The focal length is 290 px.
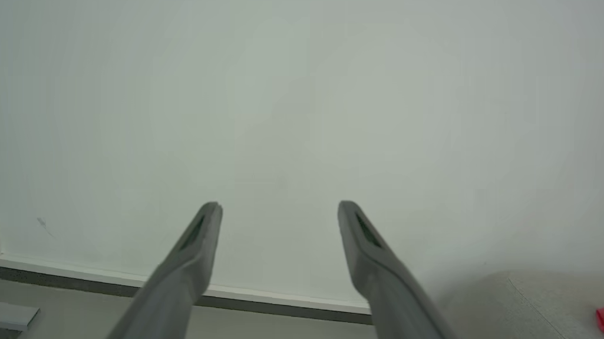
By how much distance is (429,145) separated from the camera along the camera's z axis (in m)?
0.586

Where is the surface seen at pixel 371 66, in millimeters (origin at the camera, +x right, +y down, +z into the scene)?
(117, -174, 511)

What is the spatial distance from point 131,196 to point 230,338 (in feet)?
1.271

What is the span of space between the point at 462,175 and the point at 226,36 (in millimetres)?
532

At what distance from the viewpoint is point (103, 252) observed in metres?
0.573

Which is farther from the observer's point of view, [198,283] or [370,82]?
[370,82]

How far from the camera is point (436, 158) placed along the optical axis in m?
0.601

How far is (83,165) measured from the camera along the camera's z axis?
0.494 meters

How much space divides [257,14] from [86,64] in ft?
0.946

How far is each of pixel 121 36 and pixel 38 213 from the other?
40.3 cm

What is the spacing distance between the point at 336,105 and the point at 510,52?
316 millimetres

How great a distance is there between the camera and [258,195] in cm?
57.4

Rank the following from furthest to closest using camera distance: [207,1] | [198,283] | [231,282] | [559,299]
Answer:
[231,282] → [559,299] → [207,1] → [198,283]

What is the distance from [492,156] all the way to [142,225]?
0.733 m

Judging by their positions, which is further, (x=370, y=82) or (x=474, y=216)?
(x=474, y=216)

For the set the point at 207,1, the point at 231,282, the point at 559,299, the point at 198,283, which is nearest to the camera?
the point at 198,283

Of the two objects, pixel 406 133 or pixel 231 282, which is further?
pixel 231 282

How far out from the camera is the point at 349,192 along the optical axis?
602mm

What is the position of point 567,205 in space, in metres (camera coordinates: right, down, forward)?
(0.614, 0.083, 0.696)

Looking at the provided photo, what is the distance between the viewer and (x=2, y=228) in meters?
0.513

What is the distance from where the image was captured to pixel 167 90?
0.471 m

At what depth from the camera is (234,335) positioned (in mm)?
627

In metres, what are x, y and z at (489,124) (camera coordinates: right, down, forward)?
(0.359, -0.086, 0.586)
